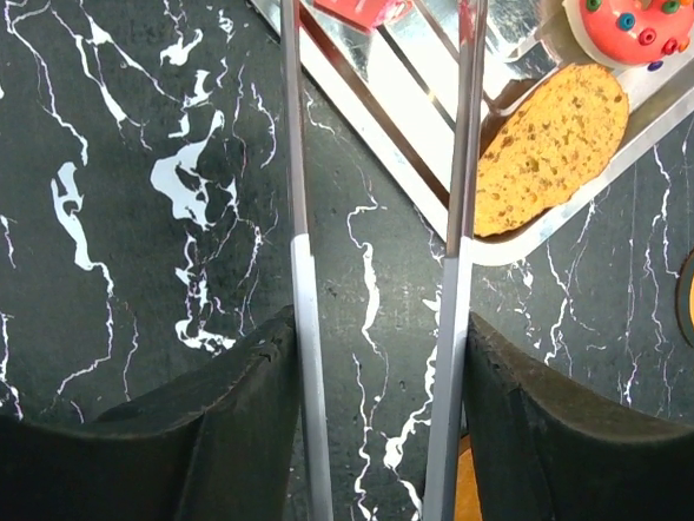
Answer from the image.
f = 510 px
At what distance from the camera does the spot at pixel (486, 381) appear? I need it in inches. A rough figure will do.
Answer:
4
How far does the spot at pixel (693, 32) lie from the point of view of this shot? I need it in inches. A rough figure will do.
Answer:
11
Along the viewing direction, how far away is the spot at pixel (311, 130)? I need it in inches. A rough figure will do.
Answer:
10
How far from the camera would you say the spot at pixel (338, 221) is? I need it in inches. A rough figure will do.
Answer:
11
What's the depth of the spot at pixel (443, 8) in this frame? I need it in inches. A rough figure will do.
Answer:
10
please estimate depth for the spot at pixel (445, 88)
I need it in inches. A rough figure will do.
Answer:
10
